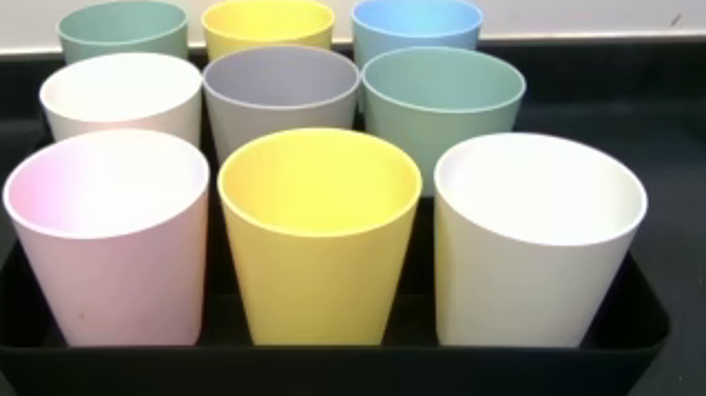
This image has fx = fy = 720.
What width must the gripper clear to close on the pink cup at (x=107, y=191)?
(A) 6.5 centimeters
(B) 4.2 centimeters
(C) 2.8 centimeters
(A) 6.5 centimeters
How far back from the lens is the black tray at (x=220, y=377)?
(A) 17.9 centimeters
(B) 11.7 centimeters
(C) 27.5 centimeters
(C) 27.5 centimeters
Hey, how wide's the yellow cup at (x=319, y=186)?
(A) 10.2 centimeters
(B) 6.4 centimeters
(B) 6.4 centimeters
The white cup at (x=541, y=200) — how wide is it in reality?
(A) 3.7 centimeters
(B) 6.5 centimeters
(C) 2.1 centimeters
(B) 6.5 centimeters
